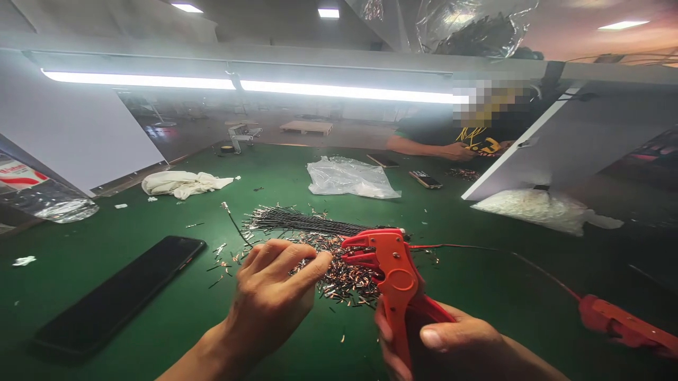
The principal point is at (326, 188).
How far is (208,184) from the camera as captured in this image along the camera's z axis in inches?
17.54

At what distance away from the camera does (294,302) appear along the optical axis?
0.123 meters

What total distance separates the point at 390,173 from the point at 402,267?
1.705 ft

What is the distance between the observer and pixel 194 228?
0.344 m

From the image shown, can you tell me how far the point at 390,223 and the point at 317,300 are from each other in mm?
238

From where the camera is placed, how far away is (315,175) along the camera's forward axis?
506 millimetres

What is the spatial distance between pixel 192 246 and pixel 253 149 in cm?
62.4

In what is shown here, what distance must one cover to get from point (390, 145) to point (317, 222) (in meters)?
0.731

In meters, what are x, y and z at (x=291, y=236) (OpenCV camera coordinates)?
(-0.071, 0.127, 0.335)

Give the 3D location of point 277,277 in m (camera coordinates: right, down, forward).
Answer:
(-0.040, 0.094, 0.134)

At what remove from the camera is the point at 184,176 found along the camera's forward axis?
43.1cm

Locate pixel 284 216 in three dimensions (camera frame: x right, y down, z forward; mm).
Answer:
(-95, 83, 372)

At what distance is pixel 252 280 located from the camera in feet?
0.435

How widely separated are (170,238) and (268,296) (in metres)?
0.301

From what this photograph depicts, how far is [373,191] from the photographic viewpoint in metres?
0.462

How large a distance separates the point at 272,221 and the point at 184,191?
0.871 feet

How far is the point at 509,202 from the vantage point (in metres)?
0.407

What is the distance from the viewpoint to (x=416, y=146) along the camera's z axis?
31.31 inches
